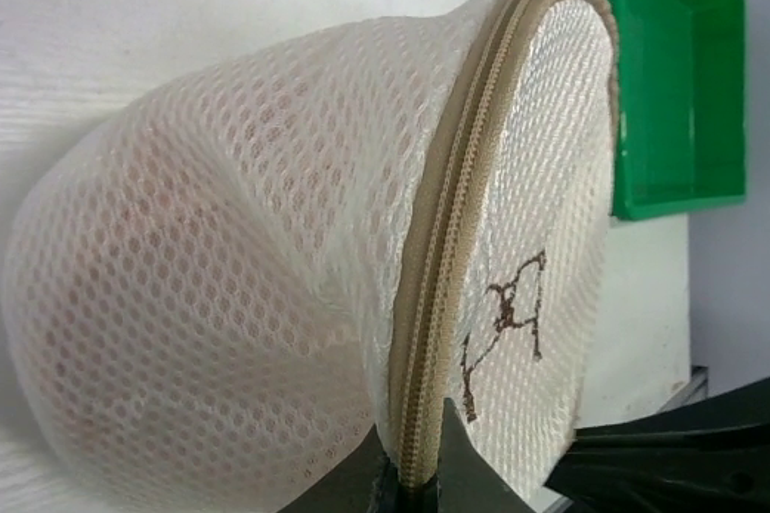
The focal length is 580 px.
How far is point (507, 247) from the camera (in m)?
0.159
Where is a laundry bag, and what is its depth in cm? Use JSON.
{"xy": [442, 252], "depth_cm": 9.2}
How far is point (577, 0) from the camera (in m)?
0.141
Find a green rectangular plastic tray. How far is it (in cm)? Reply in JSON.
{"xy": [679, 5], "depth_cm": 64.3}
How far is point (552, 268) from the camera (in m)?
0.183
